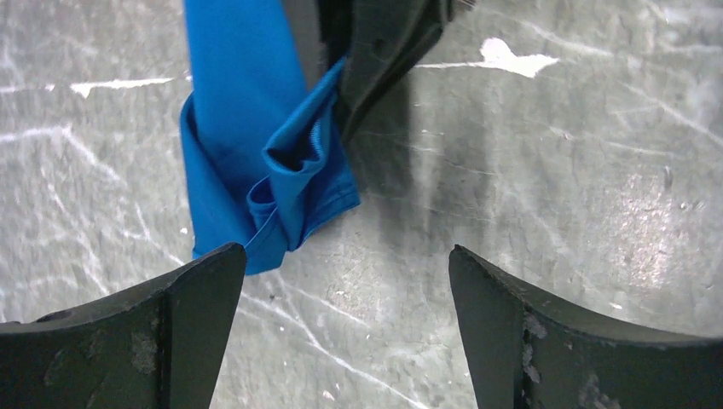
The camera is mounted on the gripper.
Input: What distance is the spot at (214, 325) from the camera at? No need to be exact.
Output: 12 cm
Input: The spot at (326, 60) is how far from the camera? No need to be exact.
Output: 15 cm
Input: does the camera sit more than 10 cm from the spot at (714, 239)
True or false?
Output: True
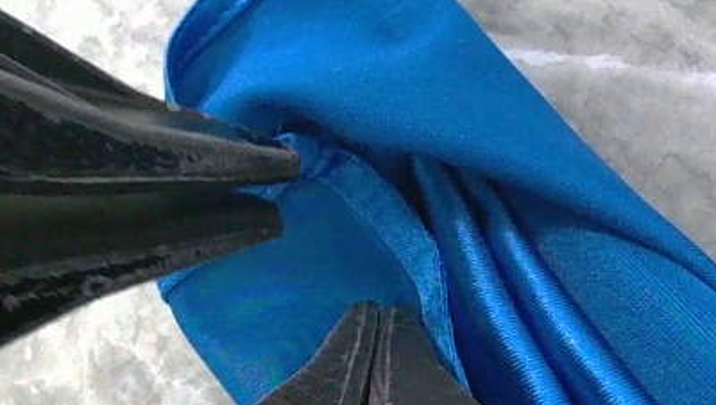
Input: What distance is the spot at (462, 61) from the camera at? No need to be exact.
Output: 14 cm
Input: The spot at (639, 42) is how far from the camera? No need to be exact.
Output: 14 cm
Input: does the camera sit more than 8.9 cm from the spot at (376, 156)
True or false?
Output: True
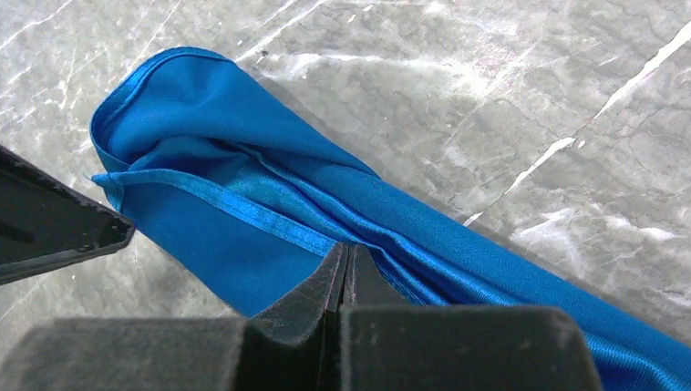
Input: What distance is the spot at (528, 40) from the camera at? No need to be exact.
Output: 15 cm
Input: The spot at (507, 147) is how far from the camera? No need to be exact.
Output: 14 cm
Input: does the camera sit more than 40 cm from the spot at (105, 177)
True or false?
Output: False
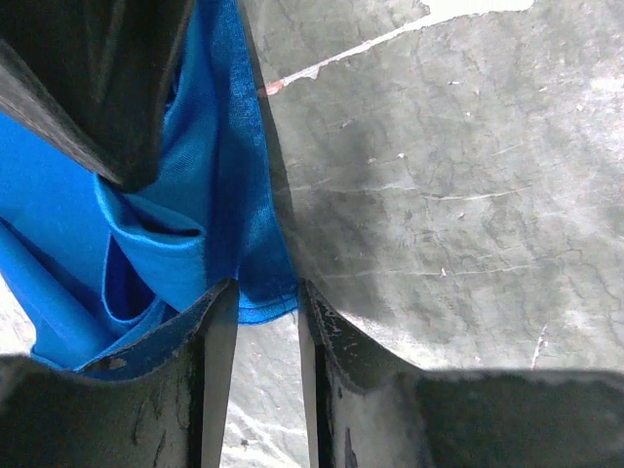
Input: What distance is the spot at (431, 173) from the camera at? No need to be exact.
Output: 13 cm
Input: The spot at (487, 391) is how far from the camera? No need to be exact.
Output: 3 cm
Input: does the camera sit more than 30 cm from the spot at (123, 301)
True or false?
Output: False
